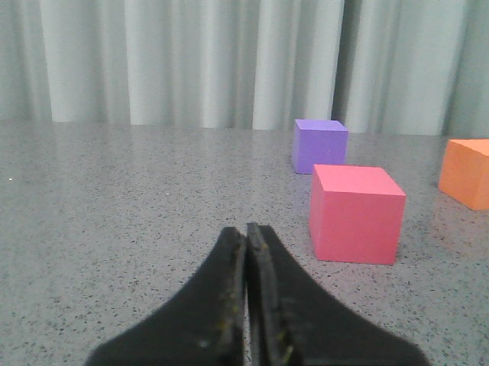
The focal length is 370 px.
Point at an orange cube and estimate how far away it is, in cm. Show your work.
Pixel: (467, 171)
Endpoints: (463, 139), (463, 203)
Span in pixels = 203 − 139 = 64 px
Real span ≈ 7.2 cm
Distance from the camera = focal length × real span ÷ span in pixels = 370 × 7.2 ÷ 64 = 41.6 cm
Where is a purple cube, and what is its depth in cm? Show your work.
Pixel: (319, 145)
Endpoints: (294, 146), (347, 148)
Span in pixels = √((347 − 294)² + (148 − 146)²) = 53 px
Real span ≈ 6.7 cm
Distance from the camera = focal length × real span ÷ span in pixels = 370 × 6.7 ÷ 53 = 46.8 cm
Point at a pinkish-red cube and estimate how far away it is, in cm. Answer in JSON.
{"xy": [357, 212], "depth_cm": 28.4}
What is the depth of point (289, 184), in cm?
45.3
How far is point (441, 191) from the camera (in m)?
0.451
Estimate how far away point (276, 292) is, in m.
0.078
